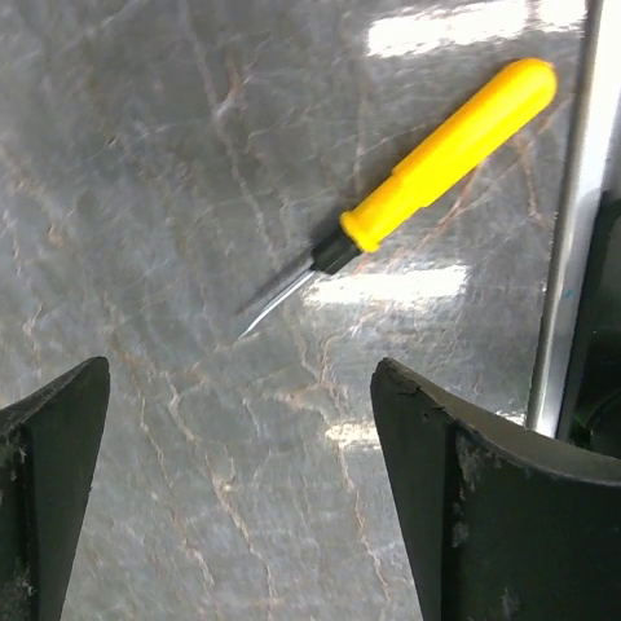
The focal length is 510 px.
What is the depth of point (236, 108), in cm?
18.9
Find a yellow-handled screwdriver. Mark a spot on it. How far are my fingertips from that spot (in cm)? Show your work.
Where the fingertips would meet: at (238, 372), depth ~ 14.9 cm
Yellow-handled screwdriver: at (520, 91), depth ~ 16.3 cm
Forward = object depth - fingertip depth = 16.3 - 14.9 = 1.4 cm
Right of the fingertips ~ 9.1 cm
Down from the fingertips ~ -8.9 cm
Straight-line distance = sqrt(forward**2 + right**2 + down**2) = sqrt(1.4**2 + 9.1**2 + (-8.9)**2) = 12.8 cm
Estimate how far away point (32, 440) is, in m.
0.098
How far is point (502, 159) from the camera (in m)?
0.185
